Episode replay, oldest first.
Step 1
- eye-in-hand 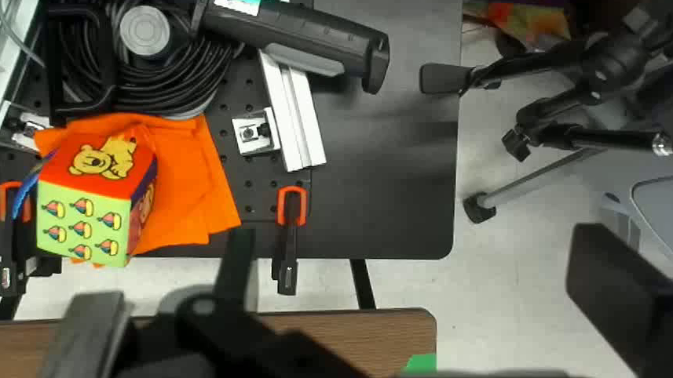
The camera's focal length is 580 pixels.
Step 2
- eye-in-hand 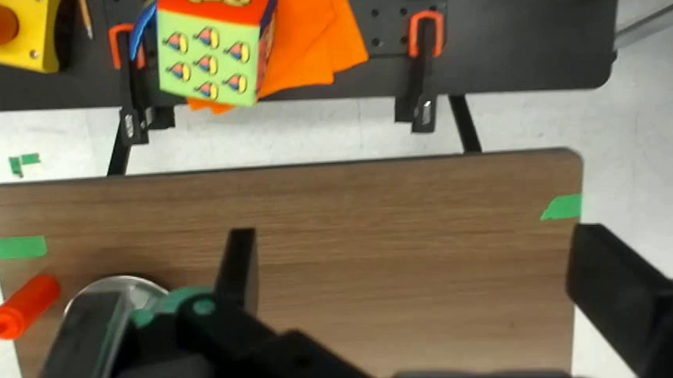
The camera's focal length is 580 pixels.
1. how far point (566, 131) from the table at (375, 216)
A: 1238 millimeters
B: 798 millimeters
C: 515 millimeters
B
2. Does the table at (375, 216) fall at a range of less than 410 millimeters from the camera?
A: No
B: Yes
A
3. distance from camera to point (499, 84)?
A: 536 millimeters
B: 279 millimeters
A
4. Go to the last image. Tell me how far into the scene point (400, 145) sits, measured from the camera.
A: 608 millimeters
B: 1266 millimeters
B
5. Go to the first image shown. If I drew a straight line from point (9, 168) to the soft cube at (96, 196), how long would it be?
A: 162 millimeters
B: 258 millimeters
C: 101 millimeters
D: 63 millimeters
A
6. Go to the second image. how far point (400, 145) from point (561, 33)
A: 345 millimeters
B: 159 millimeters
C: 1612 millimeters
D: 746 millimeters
D
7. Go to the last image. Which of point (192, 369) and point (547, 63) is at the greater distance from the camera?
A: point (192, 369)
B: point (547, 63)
B
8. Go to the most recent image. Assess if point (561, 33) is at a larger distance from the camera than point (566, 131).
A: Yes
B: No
B
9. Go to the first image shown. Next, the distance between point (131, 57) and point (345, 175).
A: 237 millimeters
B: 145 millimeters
A
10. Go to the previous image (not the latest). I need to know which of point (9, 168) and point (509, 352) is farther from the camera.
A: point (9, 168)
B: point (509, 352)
B
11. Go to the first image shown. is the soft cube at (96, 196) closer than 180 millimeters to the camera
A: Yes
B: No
B
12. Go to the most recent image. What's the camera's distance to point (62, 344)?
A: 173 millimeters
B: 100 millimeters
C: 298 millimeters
B
